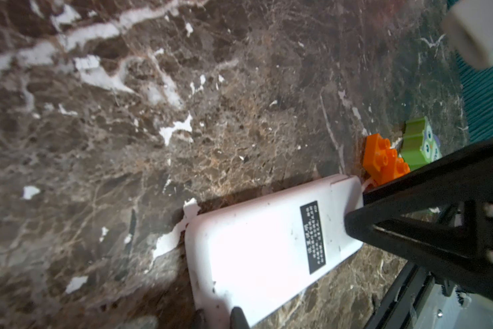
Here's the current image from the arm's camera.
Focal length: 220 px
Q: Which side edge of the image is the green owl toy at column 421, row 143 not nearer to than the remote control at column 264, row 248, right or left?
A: Left.
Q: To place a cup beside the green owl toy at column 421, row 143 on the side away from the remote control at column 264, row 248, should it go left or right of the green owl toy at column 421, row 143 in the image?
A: Right.
